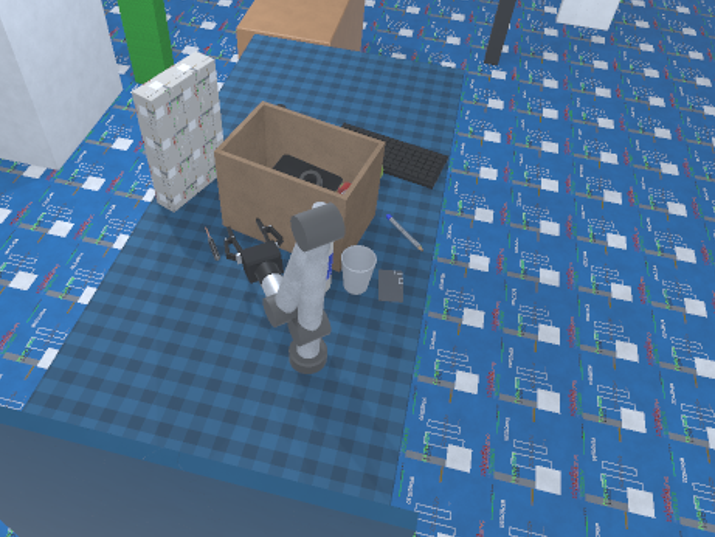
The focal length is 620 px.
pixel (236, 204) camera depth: 1.3 m
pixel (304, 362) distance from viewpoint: 1.2 m
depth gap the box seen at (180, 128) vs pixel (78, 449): 0.6 m
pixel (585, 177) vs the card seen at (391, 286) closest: the card seen at (391, 286)
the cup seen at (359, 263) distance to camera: 1.3 m
